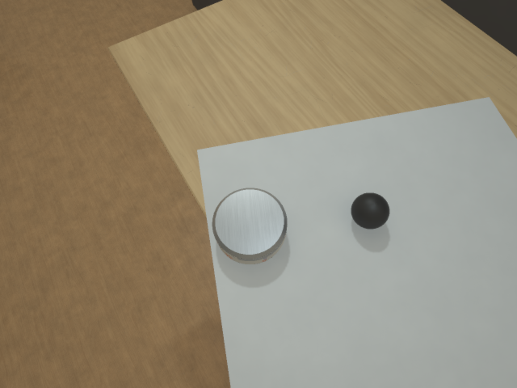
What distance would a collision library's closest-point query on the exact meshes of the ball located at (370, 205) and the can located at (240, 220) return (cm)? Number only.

7.7

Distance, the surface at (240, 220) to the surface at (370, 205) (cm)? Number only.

14.5

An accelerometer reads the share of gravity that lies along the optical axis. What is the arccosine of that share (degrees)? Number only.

25

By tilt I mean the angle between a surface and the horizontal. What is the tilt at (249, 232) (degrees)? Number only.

0

